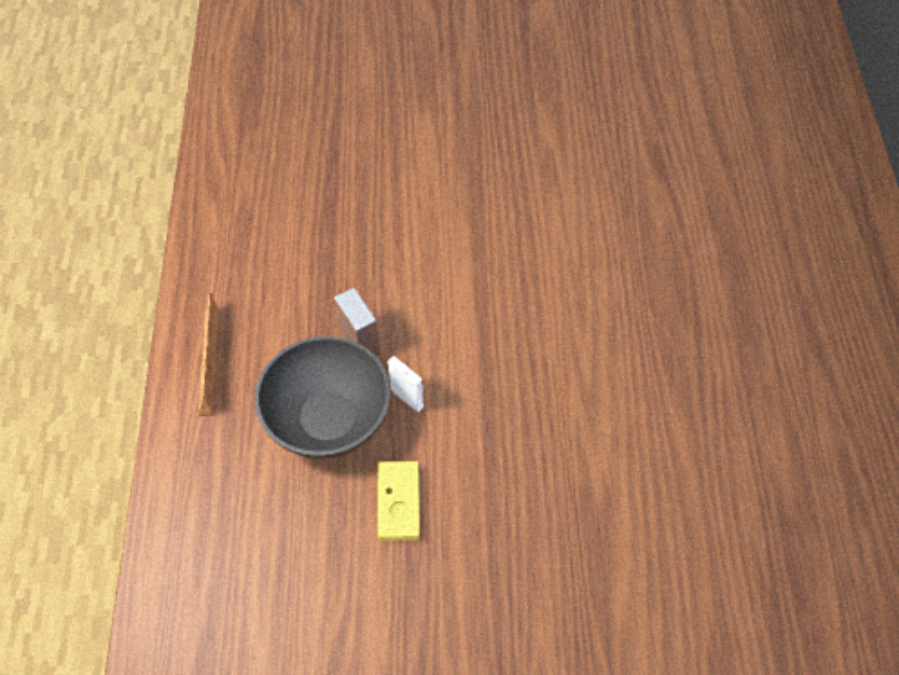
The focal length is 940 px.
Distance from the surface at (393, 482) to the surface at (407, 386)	10.9 cm
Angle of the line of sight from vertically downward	32 degrees
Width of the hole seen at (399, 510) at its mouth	2.2 cm
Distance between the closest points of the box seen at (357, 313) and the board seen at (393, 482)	13.7 cm
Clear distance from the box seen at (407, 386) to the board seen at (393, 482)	6.9 cm
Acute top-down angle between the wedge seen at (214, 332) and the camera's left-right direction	86 degrees
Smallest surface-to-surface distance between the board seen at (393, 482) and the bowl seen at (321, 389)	2.9 cm
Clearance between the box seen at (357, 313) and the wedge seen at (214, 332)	14.9 cm
